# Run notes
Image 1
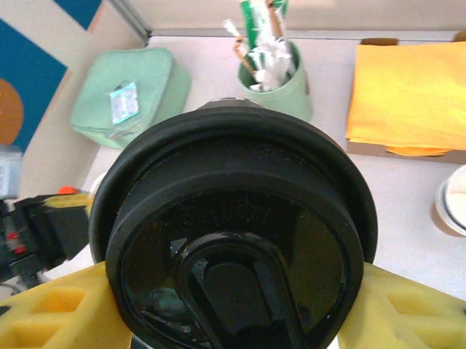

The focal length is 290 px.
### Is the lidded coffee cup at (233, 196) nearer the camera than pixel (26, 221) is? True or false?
True

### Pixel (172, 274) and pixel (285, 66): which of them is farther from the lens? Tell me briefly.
The farther one is pixel (285, 66).

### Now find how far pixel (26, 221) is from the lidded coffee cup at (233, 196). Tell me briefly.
263 mm

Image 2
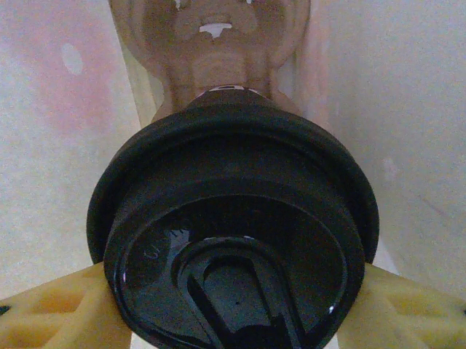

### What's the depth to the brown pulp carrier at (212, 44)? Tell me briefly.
About 178 mm from the camera.

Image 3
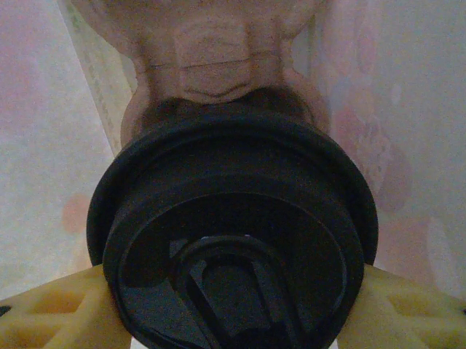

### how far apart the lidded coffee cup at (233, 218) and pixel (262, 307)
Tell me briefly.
Around 29 mm, point to point.

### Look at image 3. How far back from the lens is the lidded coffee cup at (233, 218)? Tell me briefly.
Around 73 mm.

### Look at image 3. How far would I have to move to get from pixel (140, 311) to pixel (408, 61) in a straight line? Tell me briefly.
Looks like 174 mm.

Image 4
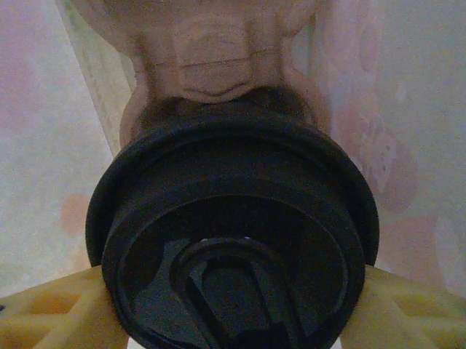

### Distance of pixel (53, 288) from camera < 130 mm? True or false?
True

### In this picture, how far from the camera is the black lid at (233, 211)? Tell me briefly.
Maybe 72 mm.

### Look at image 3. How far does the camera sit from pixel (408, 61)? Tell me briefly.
Roughly 154 mm from the viewpoint.

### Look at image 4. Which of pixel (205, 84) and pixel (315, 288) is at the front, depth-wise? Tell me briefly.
Pixel (315, 288), it seems.

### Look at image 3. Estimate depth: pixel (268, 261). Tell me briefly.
It's roughly 75 mm from the lens.

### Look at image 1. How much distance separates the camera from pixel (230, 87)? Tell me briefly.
It's 668 mm away.

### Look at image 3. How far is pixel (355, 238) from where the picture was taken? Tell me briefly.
I'd say 75 mm.

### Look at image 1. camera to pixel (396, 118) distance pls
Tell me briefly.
I'd estimate 469 mm.

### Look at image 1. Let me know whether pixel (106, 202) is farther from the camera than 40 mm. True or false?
True

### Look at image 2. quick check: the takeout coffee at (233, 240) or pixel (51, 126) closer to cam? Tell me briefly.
Pretty sure it's the takeout coffee at (233, 240).

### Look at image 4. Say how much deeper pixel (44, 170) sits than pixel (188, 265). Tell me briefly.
About 107 mm further away.

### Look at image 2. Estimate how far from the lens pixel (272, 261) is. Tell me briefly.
Around 74 mm.

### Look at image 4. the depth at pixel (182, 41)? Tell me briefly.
Its depth is about 122 mm.

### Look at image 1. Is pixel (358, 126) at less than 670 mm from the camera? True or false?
True

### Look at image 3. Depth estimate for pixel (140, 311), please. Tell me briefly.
Roughly 81 mm from the viewpoint.

